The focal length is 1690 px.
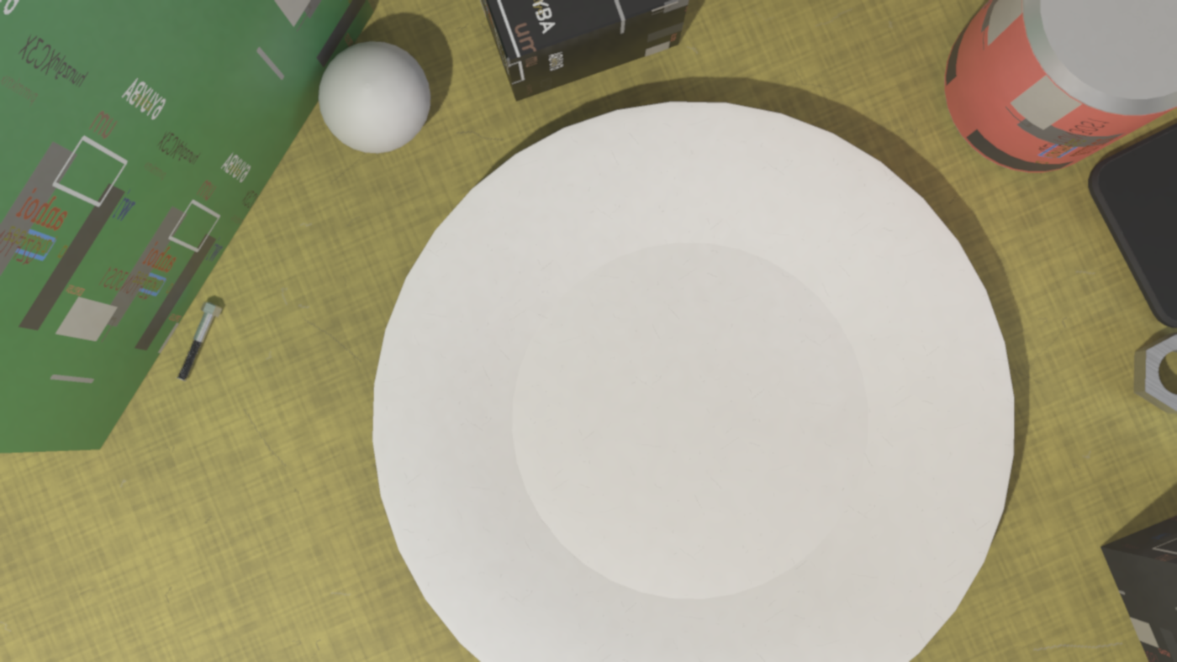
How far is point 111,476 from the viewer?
62.0 centimetres

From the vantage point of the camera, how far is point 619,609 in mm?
610

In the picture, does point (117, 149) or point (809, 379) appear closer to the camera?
point (117, 149)

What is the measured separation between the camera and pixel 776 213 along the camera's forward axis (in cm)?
61.6

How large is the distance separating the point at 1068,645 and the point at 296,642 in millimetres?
282

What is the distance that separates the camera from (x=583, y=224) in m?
0.62

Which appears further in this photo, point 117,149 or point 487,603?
point 487,603

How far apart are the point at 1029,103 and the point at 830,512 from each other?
0.545ft

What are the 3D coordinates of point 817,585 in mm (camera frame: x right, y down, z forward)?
(83, 92, 610)

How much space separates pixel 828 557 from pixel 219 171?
0.25 meters

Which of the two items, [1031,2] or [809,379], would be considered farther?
[809,379]

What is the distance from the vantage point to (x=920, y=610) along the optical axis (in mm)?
597

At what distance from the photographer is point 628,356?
2.030ft

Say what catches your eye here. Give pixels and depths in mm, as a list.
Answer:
- plate (693, 401): 618 mm

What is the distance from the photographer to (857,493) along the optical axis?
61.5 cm

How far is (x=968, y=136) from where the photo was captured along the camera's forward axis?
617mm

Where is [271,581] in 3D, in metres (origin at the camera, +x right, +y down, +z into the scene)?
(-0.116, 0.092, 0.618)

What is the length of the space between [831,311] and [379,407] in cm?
16.8
